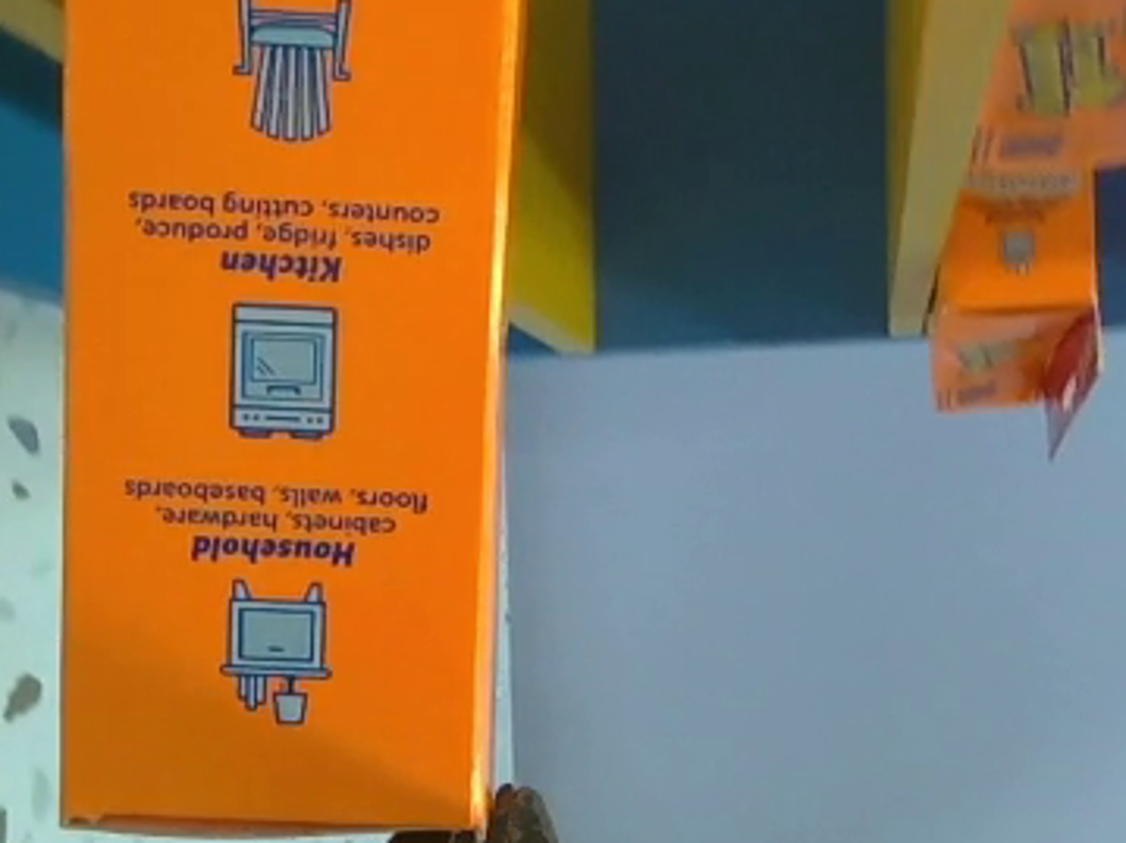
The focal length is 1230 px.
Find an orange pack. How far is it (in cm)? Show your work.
Pixel: (293, 7)
Endpoints: (70, 333), (500, 336)
Apparent span = sqrt((500 - 70)^2 + (336 - 333)^2) = 430 px
True span: about 3.8 cm
Depth = focal length * true span / apparent span = 1230 * 3.8 / 430 = 10.9 cm
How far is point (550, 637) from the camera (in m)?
0.927
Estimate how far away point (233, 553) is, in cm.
11.2
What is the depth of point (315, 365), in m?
0.111
